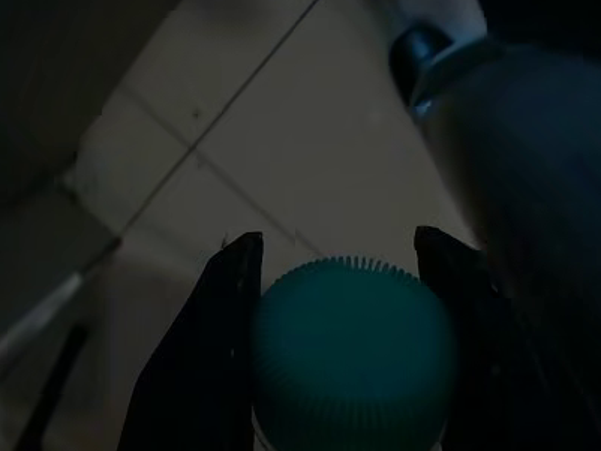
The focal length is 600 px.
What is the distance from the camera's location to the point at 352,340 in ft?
0.263

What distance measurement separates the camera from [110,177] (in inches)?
28.44

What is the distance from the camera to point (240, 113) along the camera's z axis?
669 millimetres

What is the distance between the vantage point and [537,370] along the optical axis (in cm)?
7.2

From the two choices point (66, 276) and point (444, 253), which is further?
point (66, 276)

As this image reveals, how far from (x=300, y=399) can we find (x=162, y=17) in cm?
60.4

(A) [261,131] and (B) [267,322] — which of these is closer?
(B) [267,322]

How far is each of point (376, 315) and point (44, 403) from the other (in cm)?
65.2

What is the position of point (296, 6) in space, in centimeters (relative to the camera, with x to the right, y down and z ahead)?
(-0.5, -22.9, 61.2)

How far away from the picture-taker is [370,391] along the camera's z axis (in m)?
0.076

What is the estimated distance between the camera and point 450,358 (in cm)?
8.1

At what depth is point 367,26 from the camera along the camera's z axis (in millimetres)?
611

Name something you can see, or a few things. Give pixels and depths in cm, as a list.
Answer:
- teal cap (355, 366): 7.8 cm

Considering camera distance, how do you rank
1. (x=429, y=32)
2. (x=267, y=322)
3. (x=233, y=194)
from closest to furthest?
1. (x=267, y=322)
2. (x=429, y=32)
3. (x=233, y=194)

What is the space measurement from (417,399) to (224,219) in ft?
2.156

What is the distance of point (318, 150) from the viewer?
26.50 inches

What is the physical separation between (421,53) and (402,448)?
1.826 feet

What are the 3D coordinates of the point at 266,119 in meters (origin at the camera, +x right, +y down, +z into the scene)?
(-0.039, -0.120, 0.668)
